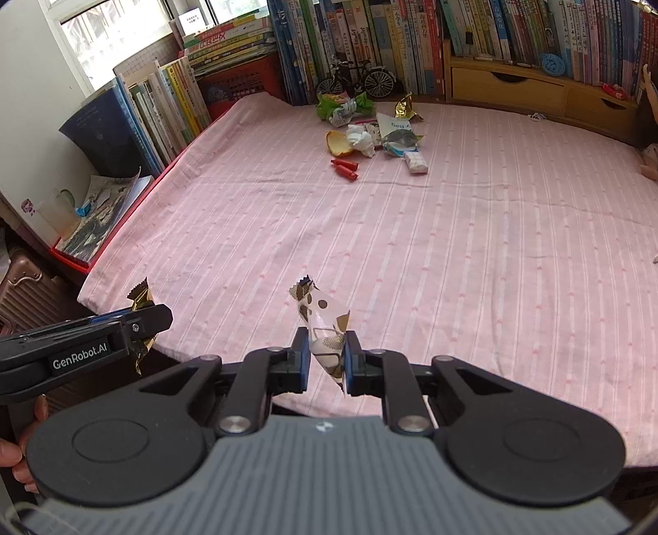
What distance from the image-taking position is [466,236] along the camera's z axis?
0.32 meters

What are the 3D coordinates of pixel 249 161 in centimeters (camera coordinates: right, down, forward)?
(-14.0, -18.4, 52.1)

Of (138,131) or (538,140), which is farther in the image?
(138,131)

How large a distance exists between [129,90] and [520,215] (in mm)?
712

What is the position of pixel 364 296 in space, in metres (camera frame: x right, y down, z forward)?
(0.038, 0.034, 0.308)

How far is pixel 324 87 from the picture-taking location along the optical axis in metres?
0.57

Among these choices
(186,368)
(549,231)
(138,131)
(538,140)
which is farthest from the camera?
(138,131)

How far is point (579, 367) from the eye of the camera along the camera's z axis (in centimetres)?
20.3

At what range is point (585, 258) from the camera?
262 mm

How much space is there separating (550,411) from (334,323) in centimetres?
10.8

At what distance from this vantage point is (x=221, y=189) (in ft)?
1.59

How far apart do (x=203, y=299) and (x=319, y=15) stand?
22.93 inches

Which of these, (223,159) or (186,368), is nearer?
(186,368)

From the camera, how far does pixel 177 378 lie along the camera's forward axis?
7.7 cm

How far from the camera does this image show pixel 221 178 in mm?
510

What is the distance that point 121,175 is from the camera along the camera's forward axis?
21.70 inches

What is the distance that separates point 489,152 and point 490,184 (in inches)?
3.31

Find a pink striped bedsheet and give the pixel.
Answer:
(452, 230)
